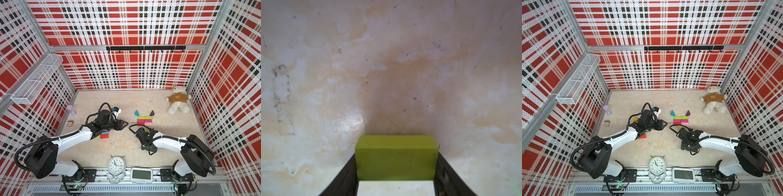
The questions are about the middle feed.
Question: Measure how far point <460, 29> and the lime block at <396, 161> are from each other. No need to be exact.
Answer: Approximately 4 inches.

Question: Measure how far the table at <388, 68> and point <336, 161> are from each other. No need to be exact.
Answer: Approximately 4 inches.

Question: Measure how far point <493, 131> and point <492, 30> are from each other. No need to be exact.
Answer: Approximately 3 inches.

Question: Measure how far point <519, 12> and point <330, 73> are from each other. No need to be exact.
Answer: Approximately 5 inches.

